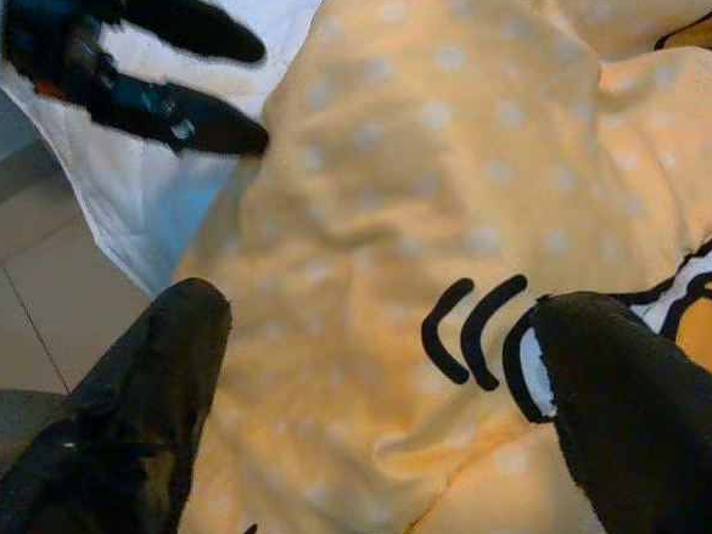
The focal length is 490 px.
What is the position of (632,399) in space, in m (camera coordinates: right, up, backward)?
(0.040, -0.019, -0.072)

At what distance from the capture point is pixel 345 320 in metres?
0.217

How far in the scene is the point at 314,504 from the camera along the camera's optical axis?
0.677ft

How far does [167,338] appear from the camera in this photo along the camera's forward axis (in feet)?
0.250

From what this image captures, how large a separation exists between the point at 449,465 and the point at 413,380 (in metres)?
0.032

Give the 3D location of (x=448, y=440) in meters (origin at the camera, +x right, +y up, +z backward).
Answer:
(0.034, -0.063, -0.181)

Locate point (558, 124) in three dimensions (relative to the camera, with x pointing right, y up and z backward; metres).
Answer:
(0.085, 0.060, -0.211)

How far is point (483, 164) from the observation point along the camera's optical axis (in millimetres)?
187

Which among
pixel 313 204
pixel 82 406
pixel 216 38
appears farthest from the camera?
pixel 216 38

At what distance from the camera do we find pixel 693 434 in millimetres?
61

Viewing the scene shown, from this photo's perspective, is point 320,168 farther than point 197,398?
Yes

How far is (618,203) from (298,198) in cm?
14.1

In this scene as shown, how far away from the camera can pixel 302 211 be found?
22.8 cm

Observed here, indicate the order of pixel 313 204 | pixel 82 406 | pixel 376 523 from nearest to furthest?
pixel 82 406 < pixel 376 523 < pixel 313 204

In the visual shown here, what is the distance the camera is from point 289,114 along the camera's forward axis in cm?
21.6

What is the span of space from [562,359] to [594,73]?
0.194 metres

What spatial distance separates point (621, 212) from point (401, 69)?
0.114m

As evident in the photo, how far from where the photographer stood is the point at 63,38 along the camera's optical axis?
182 millimetres

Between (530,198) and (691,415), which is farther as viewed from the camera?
(530,198)

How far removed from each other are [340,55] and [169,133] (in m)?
0.080

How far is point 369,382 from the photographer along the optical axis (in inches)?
7.80

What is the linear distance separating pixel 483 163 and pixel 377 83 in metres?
0.053
